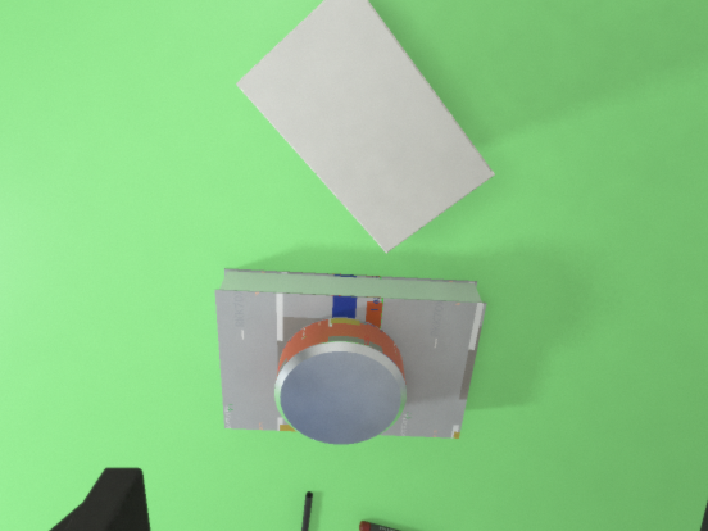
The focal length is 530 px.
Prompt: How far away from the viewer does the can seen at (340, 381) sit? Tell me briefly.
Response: The camera is 0.332 m from the can seen at (340, 381).

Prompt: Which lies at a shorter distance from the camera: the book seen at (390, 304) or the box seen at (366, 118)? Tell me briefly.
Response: That would be the box.

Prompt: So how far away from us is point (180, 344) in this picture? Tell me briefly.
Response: 0.397 m.

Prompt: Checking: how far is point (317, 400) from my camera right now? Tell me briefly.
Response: Roughly 0.339 m from the viewpoint.

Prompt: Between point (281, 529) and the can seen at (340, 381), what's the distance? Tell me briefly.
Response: About 0.245 m, straight-line.

